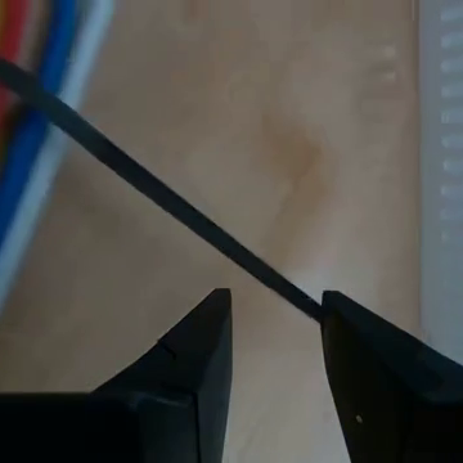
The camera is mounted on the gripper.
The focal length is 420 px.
> how much further does the gripper need to advance to be level with the ziptie at (151, 180)
Measure in centimetres. Just the number.
1.5
> need to line up on the ziptie at (151, 180), how much each way
Measure in centimetres. Just the number. Count right and down as positive.
[-3.3, -3.0]
